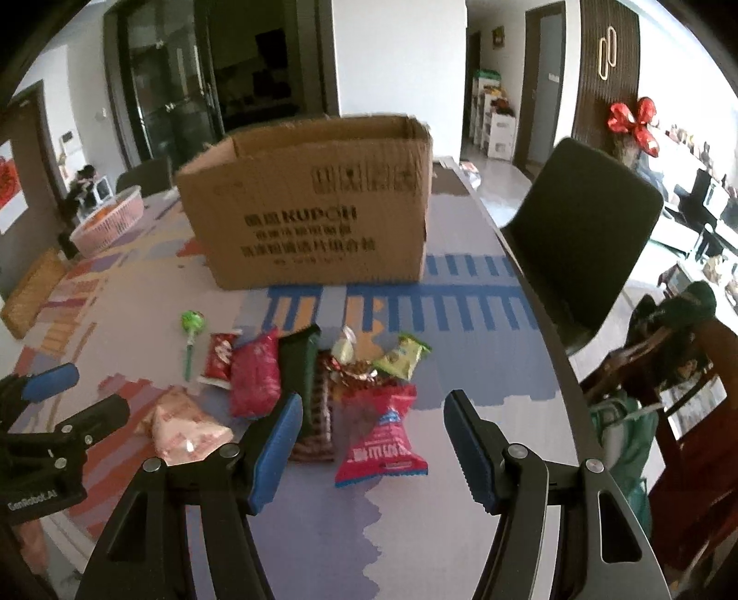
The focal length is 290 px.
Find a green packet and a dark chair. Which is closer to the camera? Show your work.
Green packet: at (404, 357), depth ≈ 22.1 cm
Dark chair: at (585, 230), depth ≈ 49.3 cm
Comparison: 22.1 < 49.3
Closer to the camera: green packet
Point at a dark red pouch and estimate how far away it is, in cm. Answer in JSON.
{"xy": [256, 374], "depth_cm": 19.9}
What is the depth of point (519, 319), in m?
0.258
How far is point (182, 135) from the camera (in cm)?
123.2
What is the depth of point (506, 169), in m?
2.687
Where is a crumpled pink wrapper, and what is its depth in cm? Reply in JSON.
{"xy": [183, 426], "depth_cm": 16.5}
